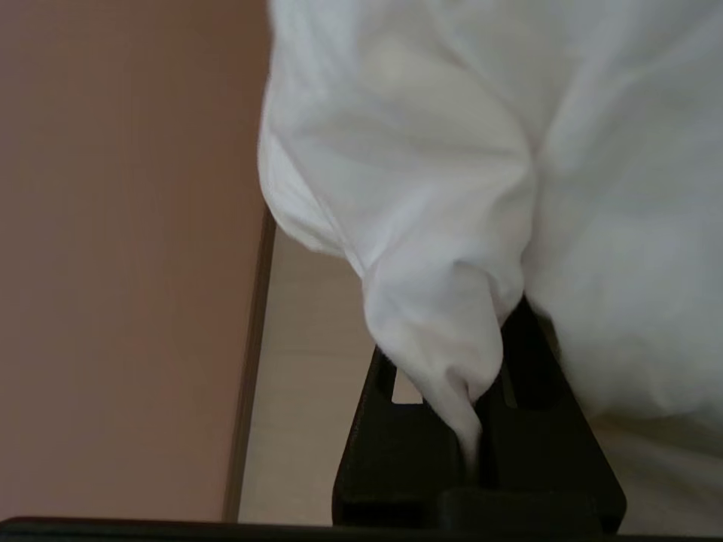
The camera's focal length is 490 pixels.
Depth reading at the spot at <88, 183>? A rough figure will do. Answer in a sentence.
The distance between the lens and the spot at <88, 183> is 111 centimeters.
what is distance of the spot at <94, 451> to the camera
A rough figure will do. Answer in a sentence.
The estimated depth of the spot at <94, 451> from the camera is 107 centimeters.
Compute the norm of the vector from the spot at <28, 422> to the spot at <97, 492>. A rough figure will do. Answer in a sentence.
Going straight from the spot at <28, 422> to the spot at <97, 492> covers 21 centimeters.
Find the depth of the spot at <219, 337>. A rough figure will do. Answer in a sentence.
In this image, the depth of the spot at <219, 337> is roughly 131 centimeters.
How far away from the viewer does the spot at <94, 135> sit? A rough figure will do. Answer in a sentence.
The depth of the spot at <94, 135> is 112 centimeters.
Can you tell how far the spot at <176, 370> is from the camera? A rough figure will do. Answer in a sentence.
The estimated depth of the spot at <176, 370> from the camera is 122 centimeters.
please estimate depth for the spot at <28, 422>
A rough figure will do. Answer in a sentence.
The scene depth at the spot at <28, 422> is 99 centimeters.
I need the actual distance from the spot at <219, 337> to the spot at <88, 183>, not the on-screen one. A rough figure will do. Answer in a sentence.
Going straight from the spot at <219, 337> to the spot at <88, 183> covers 47 centimeters.
